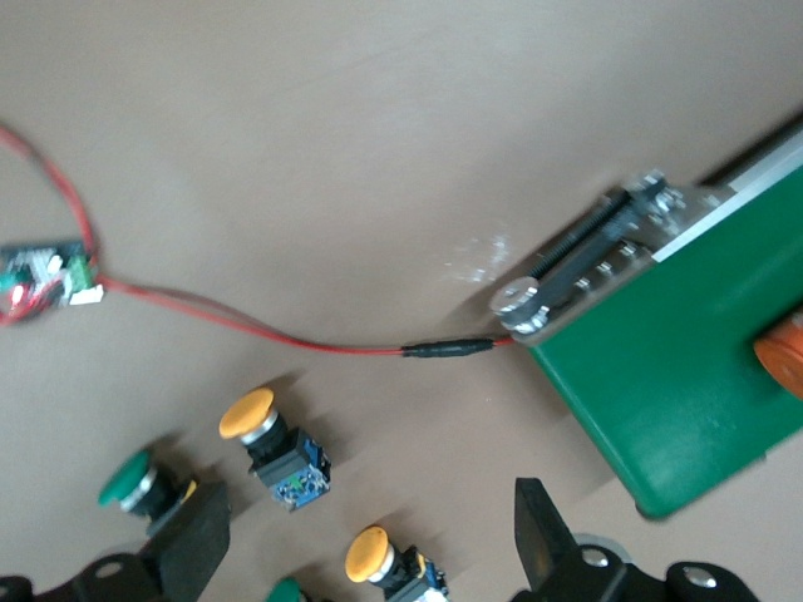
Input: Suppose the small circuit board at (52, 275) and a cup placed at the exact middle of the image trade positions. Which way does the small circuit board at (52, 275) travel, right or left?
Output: Right
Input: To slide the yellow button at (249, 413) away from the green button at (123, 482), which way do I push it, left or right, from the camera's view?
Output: Right
